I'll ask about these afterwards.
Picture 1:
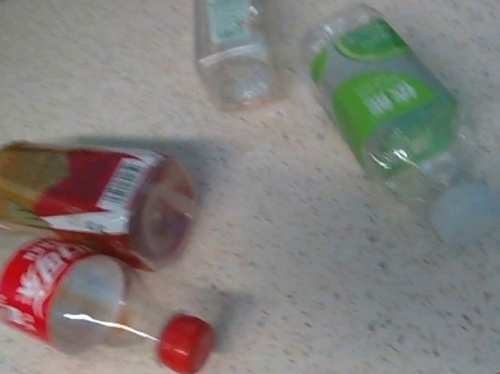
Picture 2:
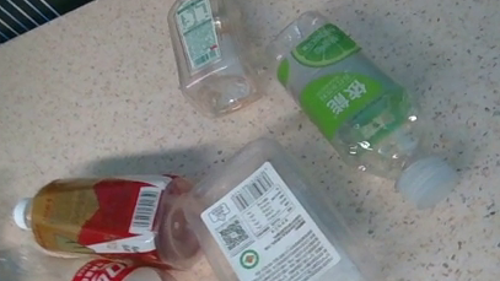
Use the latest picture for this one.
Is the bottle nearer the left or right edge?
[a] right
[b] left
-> a
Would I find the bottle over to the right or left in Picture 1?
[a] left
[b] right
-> b
